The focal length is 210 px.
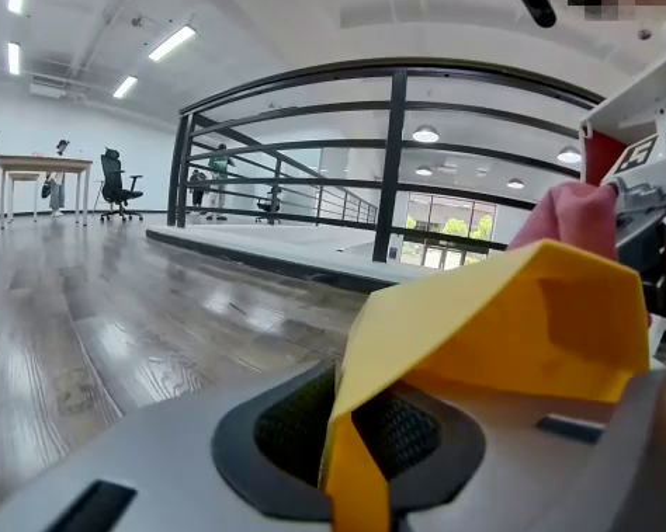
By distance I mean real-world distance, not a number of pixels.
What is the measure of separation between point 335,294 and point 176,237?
1.105 meters

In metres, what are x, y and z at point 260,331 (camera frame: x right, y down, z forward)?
(-0.158, 0.145, 0.443)

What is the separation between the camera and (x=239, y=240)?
3.507ft

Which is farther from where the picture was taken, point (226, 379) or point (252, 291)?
point (252, 291)

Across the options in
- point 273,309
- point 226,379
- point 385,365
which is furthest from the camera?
point 273,309

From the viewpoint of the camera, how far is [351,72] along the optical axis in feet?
2.470

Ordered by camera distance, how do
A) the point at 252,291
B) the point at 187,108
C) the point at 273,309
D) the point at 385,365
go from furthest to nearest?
the point at 187,108
the point at 252,291
the point at 273,309
the point at 385,365

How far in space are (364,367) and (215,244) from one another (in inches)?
44.05

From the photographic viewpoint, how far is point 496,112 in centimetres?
58.3

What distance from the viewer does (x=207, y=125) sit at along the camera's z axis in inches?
55.14

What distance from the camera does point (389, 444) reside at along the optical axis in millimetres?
73

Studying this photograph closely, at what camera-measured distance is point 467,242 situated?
0.720 m

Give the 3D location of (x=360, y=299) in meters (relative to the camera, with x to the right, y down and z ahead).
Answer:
(0.091, 0.113, 0.701)

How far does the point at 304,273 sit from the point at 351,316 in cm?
33.6

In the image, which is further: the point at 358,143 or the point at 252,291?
the point at 358,143

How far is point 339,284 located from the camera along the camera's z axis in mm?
793

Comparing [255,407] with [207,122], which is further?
[207,122]

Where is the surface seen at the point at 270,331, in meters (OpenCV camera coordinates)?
(-0.138, 0.146, 0.450)

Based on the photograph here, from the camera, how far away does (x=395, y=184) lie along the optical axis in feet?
2.580

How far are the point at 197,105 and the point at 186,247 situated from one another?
99.5 cm

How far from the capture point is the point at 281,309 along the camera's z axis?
0.568m

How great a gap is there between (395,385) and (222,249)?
1089mm

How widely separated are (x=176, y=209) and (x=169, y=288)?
1098 millimetres
